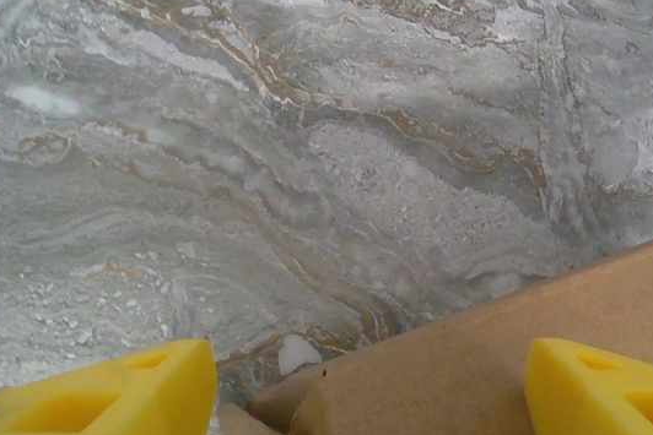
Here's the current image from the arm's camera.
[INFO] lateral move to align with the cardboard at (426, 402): 0.4 in right
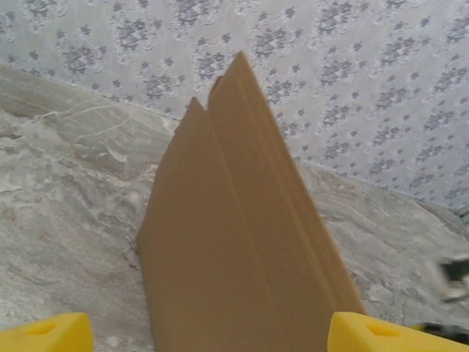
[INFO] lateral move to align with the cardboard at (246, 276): 0.9 in right
